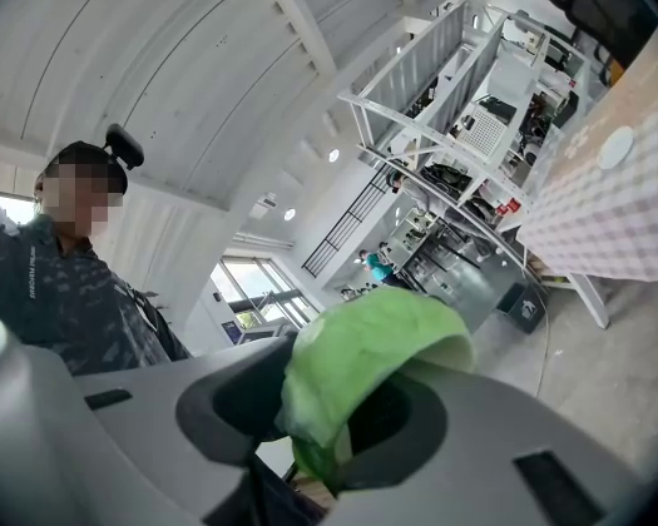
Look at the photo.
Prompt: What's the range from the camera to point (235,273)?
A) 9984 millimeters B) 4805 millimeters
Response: B

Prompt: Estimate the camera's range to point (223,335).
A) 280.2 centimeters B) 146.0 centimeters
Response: A

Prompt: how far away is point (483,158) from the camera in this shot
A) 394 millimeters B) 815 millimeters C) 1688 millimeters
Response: B

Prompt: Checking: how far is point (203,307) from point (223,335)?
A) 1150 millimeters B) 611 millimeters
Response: B

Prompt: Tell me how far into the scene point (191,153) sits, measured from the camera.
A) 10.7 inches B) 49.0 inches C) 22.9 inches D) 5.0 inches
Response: B

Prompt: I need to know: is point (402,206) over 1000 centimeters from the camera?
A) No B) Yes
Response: A

